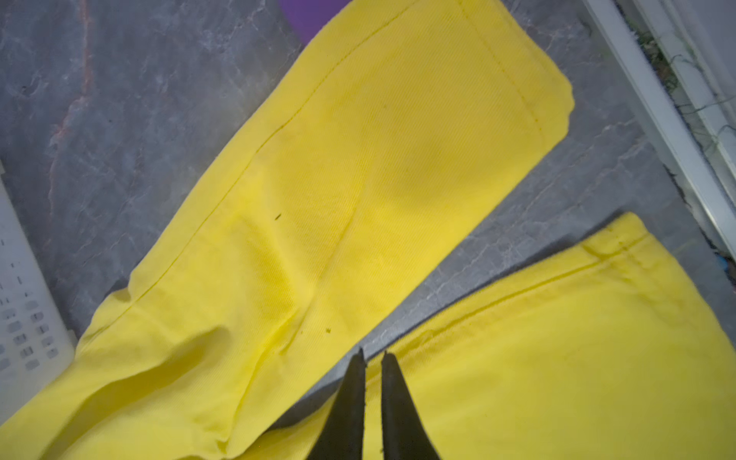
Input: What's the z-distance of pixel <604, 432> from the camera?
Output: 149 millimeters.
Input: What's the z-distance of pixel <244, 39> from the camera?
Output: 159 millimeters.
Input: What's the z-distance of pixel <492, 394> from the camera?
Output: 160 millimeters.
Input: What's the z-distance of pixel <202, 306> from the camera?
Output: 193 millimeters.
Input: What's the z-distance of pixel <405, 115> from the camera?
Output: 140 millimeters.
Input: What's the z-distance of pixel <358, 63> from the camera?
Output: 139 millimeters.
